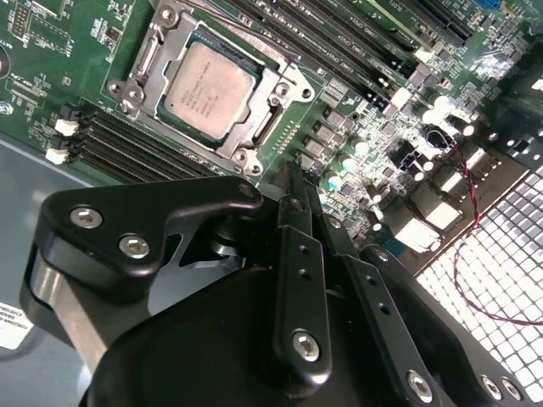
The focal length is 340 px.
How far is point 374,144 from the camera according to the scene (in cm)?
20.6

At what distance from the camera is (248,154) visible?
20.4 cm

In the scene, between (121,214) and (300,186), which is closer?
(121,214)

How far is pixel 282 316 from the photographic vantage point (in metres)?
0.067

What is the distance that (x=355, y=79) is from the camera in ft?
0.606

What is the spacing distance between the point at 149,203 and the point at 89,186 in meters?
0.156

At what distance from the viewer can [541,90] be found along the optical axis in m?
0.170

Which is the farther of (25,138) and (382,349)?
(25,138)

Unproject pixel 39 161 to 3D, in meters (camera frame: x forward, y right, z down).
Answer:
(0.207, -0.144, -0.025)

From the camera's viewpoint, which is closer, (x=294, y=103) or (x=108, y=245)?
(x=108, y=245)

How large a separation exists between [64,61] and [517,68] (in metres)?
0.252

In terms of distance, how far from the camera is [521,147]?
18.0cm

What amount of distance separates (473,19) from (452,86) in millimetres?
34

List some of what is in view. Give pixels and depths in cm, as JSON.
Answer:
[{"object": "cpu cover", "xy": [288, 92], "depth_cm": 18.6}]

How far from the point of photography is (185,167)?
0.214m

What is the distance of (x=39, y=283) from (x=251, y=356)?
0.162ft

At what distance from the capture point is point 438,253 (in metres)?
0.203

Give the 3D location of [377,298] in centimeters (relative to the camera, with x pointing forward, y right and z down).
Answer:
(8.5, 2.7, 2.5)
